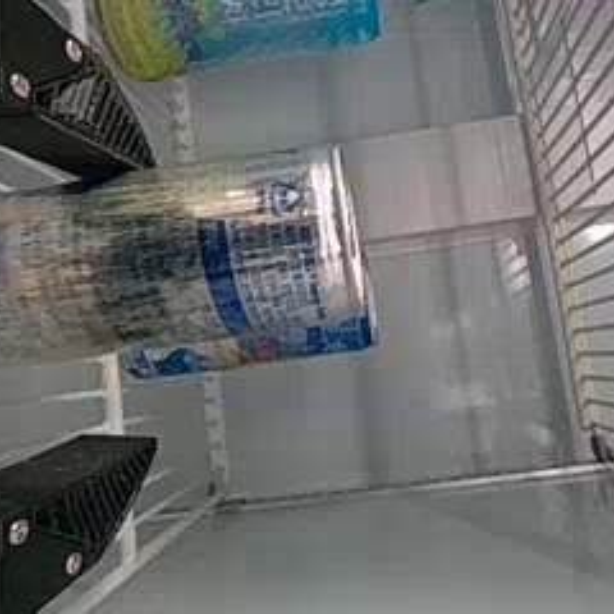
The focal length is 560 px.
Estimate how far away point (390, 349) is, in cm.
44.3
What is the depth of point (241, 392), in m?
0.44
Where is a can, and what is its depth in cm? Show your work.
Pixel: (200, 251)
Opposite edges: (109, 183), (130, 342)
Size in pixels = sqrt((130 - 109)^2 + (342 - 183)^2) = 160 px
True size ≈ 4.5 cm
Depth = focal length * true size / size in pixels = 560 * 4.5 / 160 = 15.8 cm
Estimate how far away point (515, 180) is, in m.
0.43
